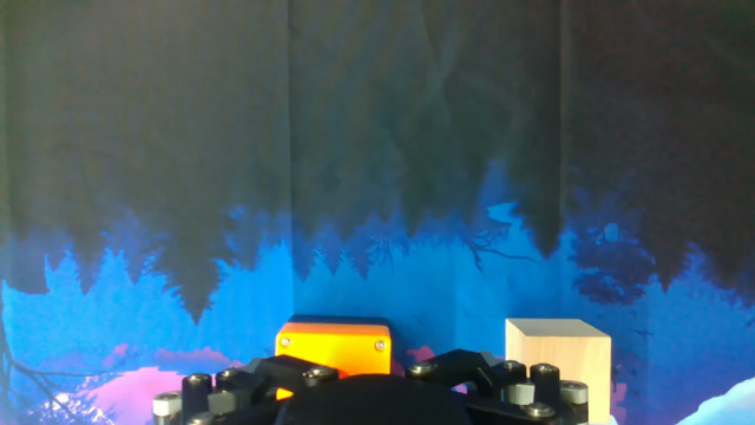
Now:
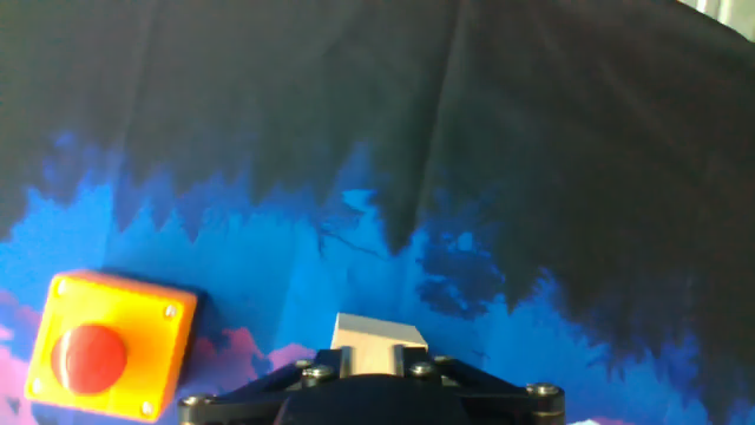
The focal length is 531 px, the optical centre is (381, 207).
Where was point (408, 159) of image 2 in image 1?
[542, 166]
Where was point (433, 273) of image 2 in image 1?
[586, 267]
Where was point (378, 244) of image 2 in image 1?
[529, 250]
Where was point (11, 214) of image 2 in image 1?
[208, 282]
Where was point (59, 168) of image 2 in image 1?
[240, 235]
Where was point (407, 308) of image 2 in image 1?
[567, 303]
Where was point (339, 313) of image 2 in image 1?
[507, 318]
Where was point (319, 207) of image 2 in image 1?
[469, 226]
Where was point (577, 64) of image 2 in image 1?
[686, 43]
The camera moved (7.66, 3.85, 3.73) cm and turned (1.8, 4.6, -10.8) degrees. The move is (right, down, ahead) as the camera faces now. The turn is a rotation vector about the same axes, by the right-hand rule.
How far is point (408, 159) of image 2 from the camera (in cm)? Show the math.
Same point in image 1: (542, 166)
Lens distortion: small
Corrected for the turn = (542, 166) rotated by (-1.8, -4.6, 10.8) degrees = (500, 210)
Shift in x = 500 − 408 = 92 px
Pixels from centre = 500 − 381 = 119 px
Depth = (focal length × move right − pixels from centre × move ahead) / shift = (531 × 7.66 − 119 × 3.73) / 92 = (4067.46 − 443.87) / 92 = 3623.59 / 92 = 39.4 cm
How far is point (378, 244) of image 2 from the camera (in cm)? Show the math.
Same point in image 1: (529, 250)
Lens distortion: small
Corrected for the turn = (529, 250) rotated by (-1.8, -4.6, 10.8) degrees = (473, 288)
Shift in x = 473 − 378 = 95 px
Pixels from centre = 473 − 381 = 92 px
Depth = (focal length × move right − pixels from centre × move ahead) / shift = (531 × 7.66 − 92 × 3.73) / 95 = (4067.46 − 343.16) / 95 = 3724.3 / 95 = 39.2 cm
